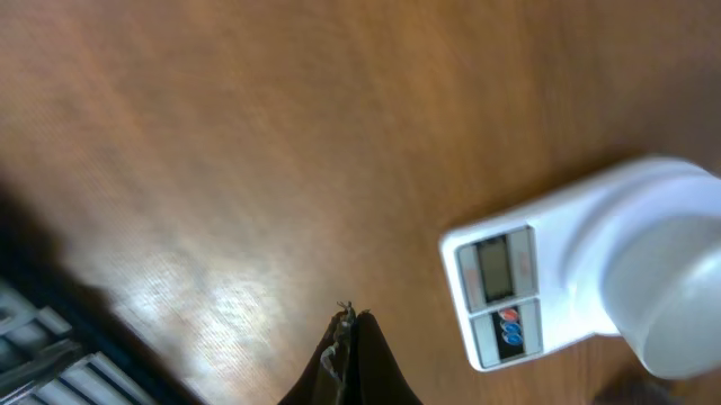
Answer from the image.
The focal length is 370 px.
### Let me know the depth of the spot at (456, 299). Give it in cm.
It's 28 cm away.

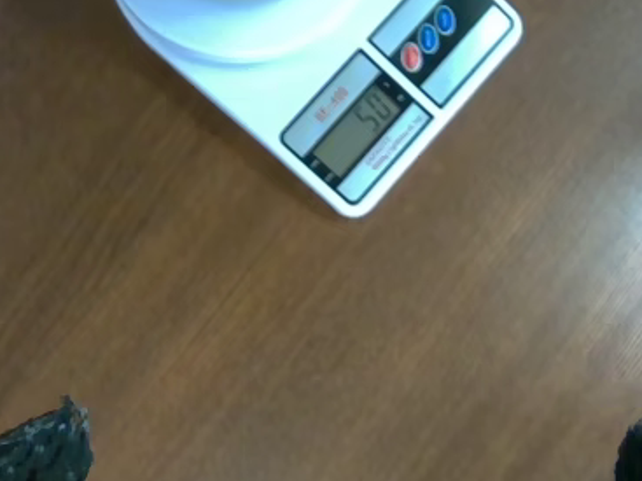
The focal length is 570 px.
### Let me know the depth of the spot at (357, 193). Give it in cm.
It's 31 cm away.

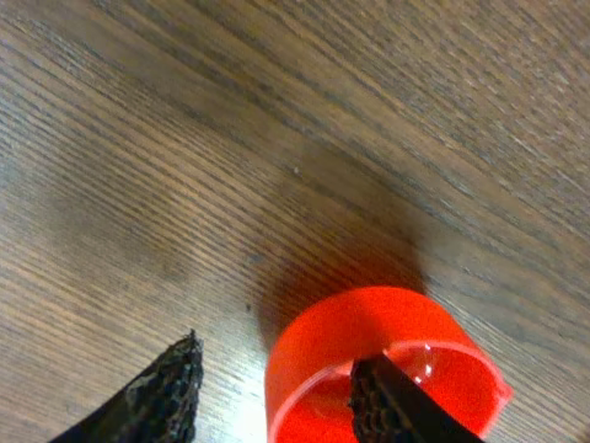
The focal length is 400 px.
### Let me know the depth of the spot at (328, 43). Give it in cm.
It's 10 cm away.

